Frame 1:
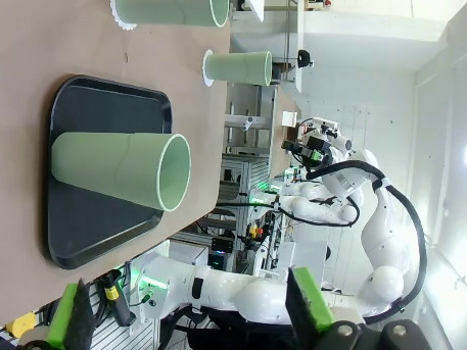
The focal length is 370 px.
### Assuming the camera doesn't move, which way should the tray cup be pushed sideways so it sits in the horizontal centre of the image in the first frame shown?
right

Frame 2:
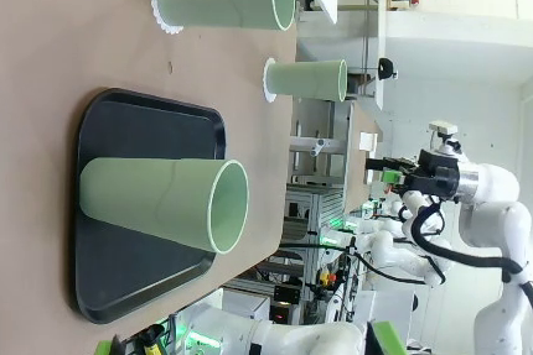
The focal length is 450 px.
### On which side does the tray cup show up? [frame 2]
left

